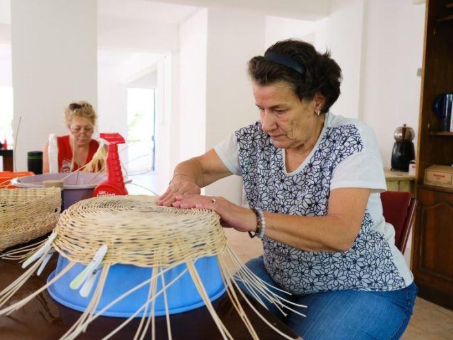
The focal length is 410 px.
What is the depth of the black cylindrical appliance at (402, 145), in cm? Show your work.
Edges: (406, 124), (402, 171)
True span: about 38.2 cm
Apparent span = sqrt((406 - 402)^2 + (171 - 124)^2) = 47 px
Distance = focal length * true span / apparent span = 410 * 38.2 / 47 = 333.2 cm
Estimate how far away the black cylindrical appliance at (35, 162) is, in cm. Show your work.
Edges: (35, 150), (35, 174)
True span: about 10.9 cm
Apparent span = 174 - 150 = 24 px
Distance = focal length * true span / apparent span = 410 * 10.9 / 24 = 186.2 cm
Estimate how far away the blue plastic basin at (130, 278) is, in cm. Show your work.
Edges: (47, 288), (225, 290)
True span: about 31.7 cm
Apparent span = sqrt((225 - 47)^2 + (290 - 288)^2) = 178 px
Distance = focal length * true span / apparent span = 410 * 31.7 / 178 = 73.0 cm
